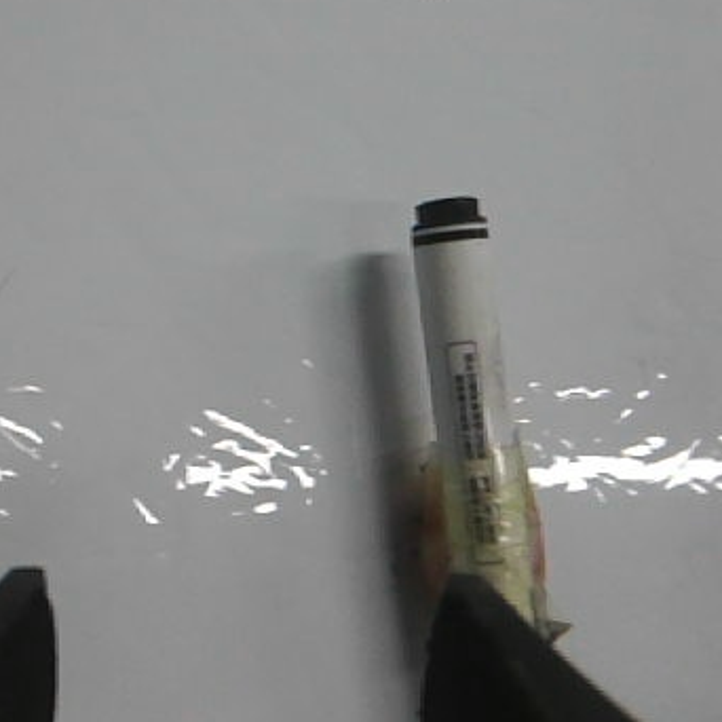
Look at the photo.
(1) Does reaching the marker mean moving the hand left or right?
A) right
B) left
Solution: A
(2) Along the gripper's pointing direction, how far is the fingertip plane from the marker?
A) 14in
B) 7in
C) 4in
Solution: C
